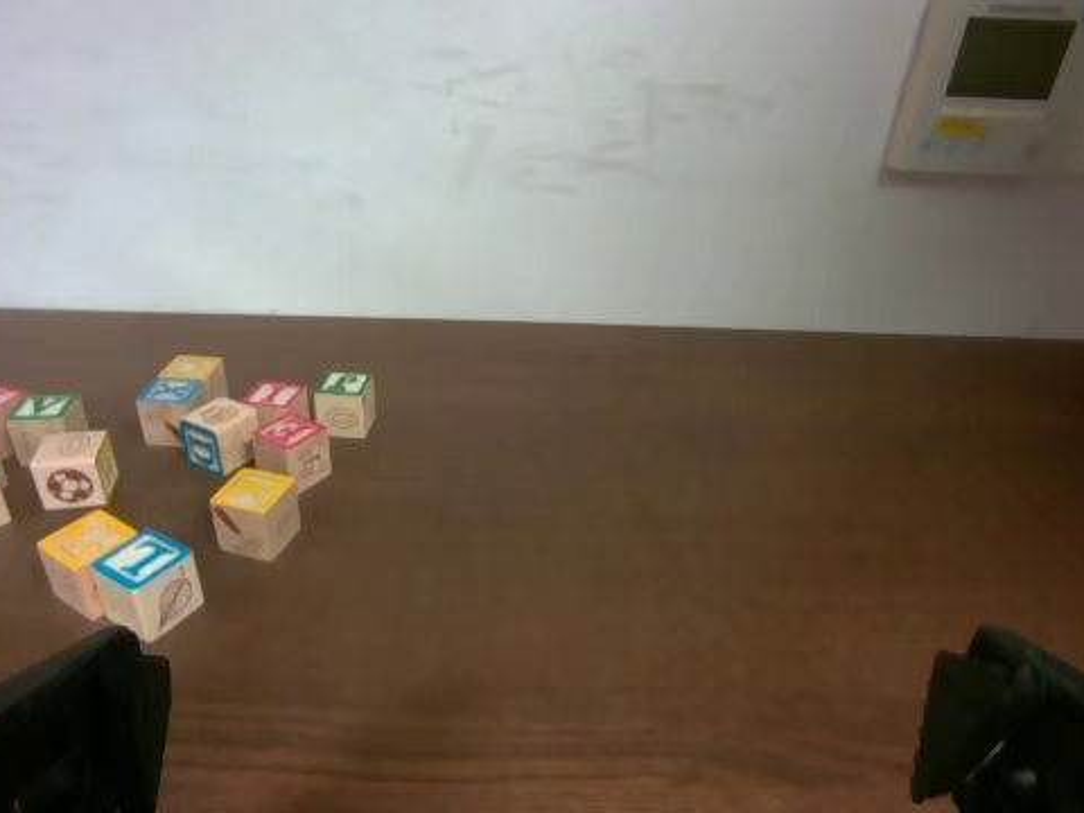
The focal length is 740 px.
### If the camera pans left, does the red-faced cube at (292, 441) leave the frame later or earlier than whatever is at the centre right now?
Later.

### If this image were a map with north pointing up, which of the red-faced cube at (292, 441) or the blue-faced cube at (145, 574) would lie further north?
The red-faced cube.

